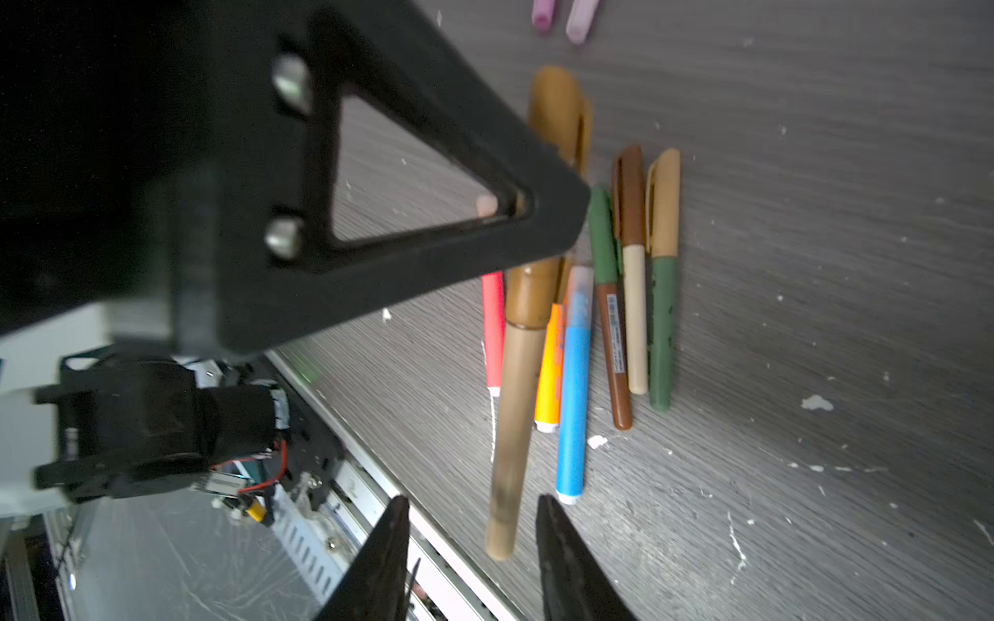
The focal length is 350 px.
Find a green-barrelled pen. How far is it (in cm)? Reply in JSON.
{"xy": [664, 171], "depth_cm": 19.6}
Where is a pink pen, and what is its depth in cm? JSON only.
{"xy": [574, 24], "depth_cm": 23.4}
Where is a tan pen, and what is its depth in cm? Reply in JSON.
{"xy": [560, 113], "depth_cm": 8.5}
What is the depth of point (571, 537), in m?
0.080
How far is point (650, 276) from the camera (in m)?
0.204
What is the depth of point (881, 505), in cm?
15.3
